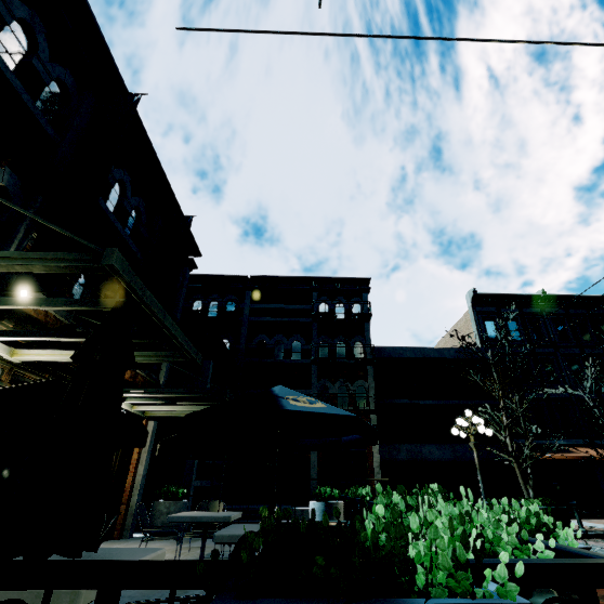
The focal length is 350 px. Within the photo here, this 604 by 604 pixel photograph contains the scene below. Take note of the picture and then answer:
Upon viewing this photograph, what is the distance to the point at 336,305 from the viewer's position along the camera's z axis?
20.8 meters

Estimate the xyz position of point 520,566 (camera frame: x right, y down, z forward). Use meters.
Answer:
(0.68, 0.82, 1.05)

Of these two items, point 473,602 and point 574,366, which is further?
point 574,366

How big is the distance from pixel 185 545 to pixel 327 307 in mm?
13936

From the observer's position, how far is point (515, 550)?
62.4 inches

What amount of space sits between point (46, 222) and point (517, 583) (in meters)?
4.08

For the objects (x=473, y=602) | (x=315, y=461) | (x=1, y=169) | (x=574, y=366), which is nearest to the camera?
(x=473, y=602)

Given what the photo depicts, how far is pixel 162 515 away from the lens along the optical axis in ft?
33.8

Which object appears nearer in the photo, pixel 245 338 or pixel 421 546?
pixel 421 546

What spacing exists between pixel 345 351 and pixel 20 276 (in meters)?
14.2

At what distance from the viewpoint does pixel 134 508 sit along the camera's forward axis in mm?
10127

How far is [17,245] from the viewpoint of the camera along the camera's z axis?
19.4 feet

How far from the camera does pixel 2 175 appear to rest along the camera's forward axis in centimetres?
575

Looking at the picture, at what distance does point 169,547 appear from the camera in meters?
8.48

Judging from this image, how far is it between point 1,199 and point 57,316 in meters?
4.54

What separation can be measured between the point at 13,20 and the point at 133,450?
1018 centimetres

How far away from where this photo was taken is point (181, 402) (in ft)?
28.6

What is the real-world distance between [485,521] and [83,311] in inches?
333

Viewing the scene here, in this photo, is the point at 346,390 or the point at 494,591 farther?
the point at 346,390

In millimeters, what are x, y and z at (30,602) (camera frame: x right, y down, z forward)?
(-1249, 1390, 1697)

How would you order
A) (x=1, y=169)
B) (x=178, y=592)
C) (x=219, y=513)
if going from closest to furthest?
(x=178, y=592) → (x=1, y=169) → (x=219, y=513)

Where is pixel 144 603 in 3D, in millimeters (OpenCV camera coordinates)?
(-1066, 2056, 2462)

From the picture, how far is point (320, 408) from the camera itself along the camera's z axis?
161 inches
